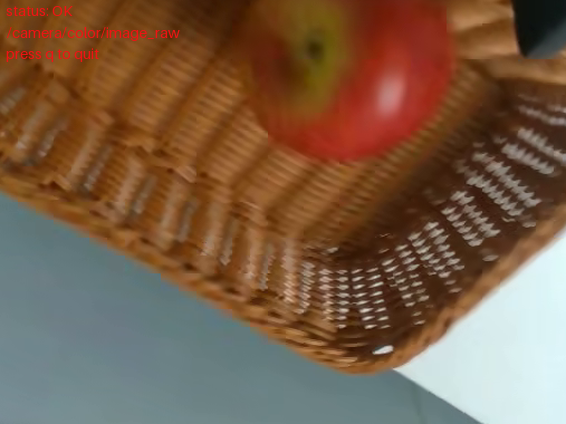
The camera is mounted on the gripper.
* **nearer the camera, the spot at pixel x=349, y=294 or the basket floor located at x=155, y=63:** The basket floor located at x=155, y=63.
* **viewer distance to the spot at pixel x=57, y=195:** 32.7 cm.
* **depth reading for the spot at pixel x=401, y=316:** 37.3 cm.
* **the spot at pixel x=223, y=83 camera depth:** 35.0 cm.
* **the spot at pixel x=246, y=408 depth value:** 59.5 cm.
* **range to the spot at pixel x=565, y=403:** 48.9 cm.
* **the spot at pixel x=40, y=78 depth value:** 34.6 cm.
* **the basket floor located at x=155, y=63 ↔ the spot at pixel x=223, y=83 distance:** 3.6 cm.
